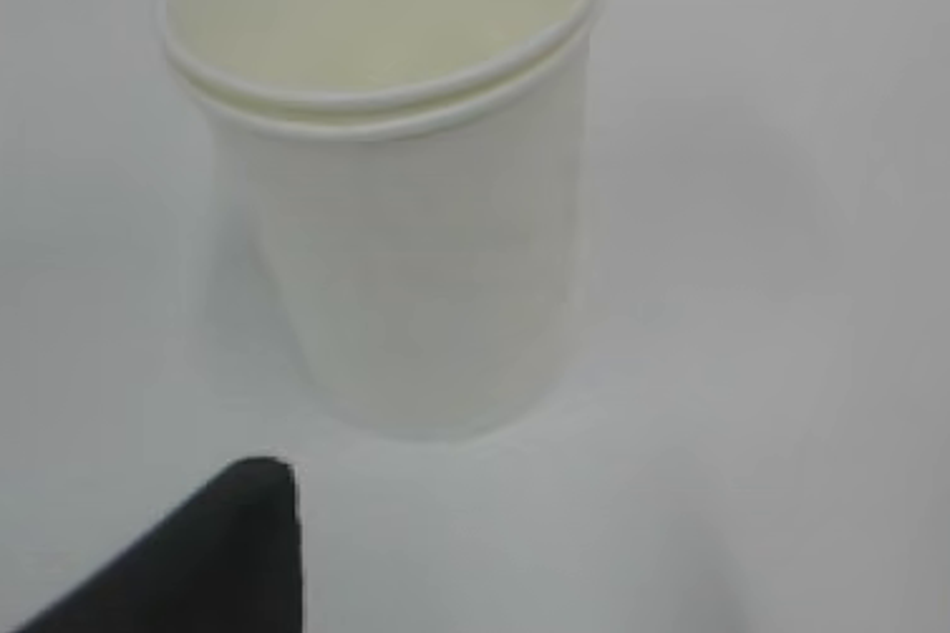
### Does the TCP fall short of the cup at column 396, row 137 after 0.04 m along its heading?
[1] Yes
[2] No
1

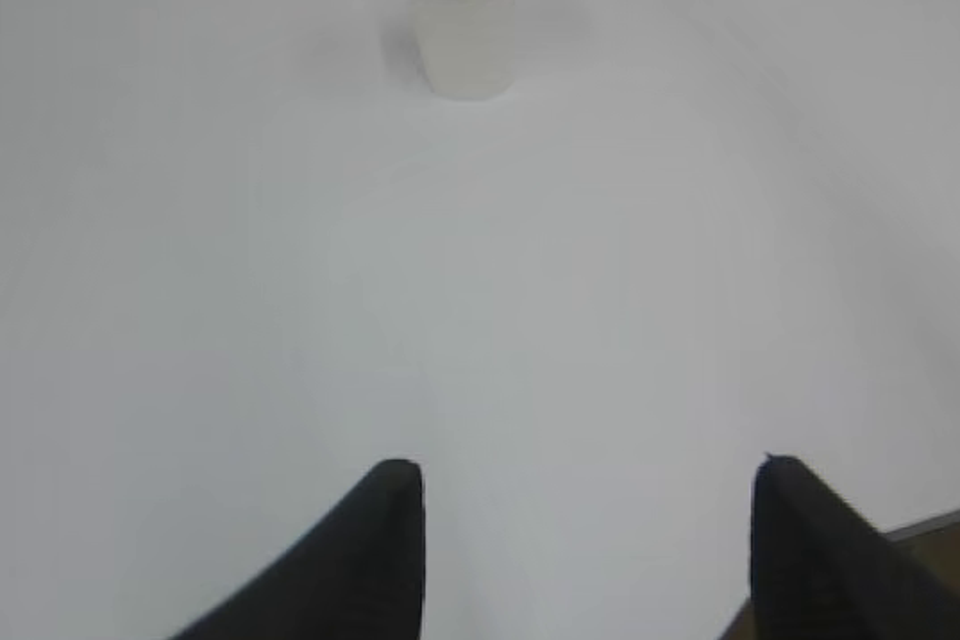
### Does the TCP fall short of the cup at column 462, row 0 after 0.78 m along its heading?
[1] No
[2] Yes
1

